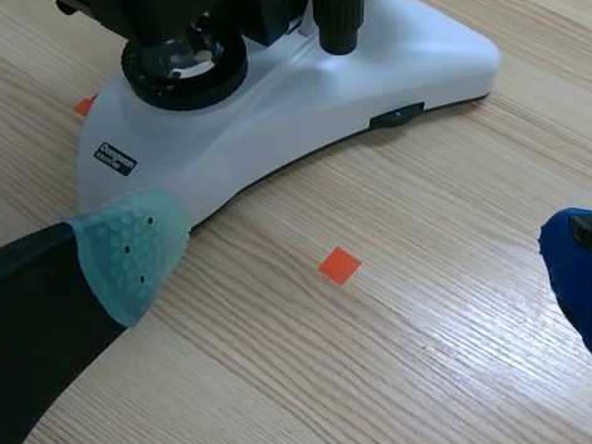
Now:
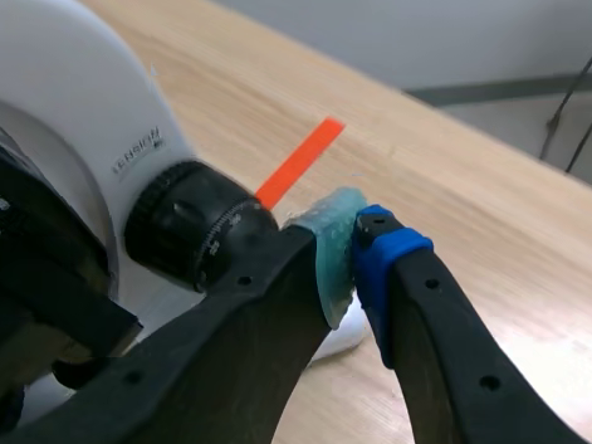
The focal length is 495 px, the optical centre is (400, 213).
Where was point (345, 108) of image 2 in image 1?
out of view
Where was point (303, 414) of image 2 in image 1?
[439, 147]
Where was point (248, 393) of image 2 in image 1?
on the gripper
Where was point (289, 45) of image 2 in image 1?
out of view
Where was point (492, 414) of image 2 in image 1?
on the gripper
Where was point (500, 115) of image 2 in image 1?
hidden
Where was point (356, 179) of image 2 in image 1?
out of view
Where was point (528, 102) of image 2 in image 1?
hidden
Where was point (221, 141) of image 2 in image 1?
out of view
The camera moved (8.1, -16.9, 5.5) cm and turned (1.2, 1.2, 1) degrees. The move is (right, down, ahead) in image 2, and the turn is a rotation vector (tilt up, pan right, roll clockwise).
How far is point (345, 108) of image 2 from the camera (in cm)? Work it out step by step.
Same point in image 1: out of view, so can't triangulate
Depth by eye ≈ 44.9 cm
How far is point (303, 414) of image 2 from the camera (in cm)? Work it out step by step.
Same point in image 1: (439, 147)
Lens distortion: small
With the camera's turn undone = (439, 147) rotated by (-1.2, -1.2, -1) degrees = (427, 157)
Disparity in y = 157 - 414 = -257 px
Pixels from centre = 157 - 213 = -56 px
Depth = (focal length × move down - pixels from centre × move ahead) / disparity = (495 × (-16.9) - (-56) × 5.5) / (-257) = (-8365.5 - (-308)) / (-257) = -8057.5 / (-257) = 31.4 cm
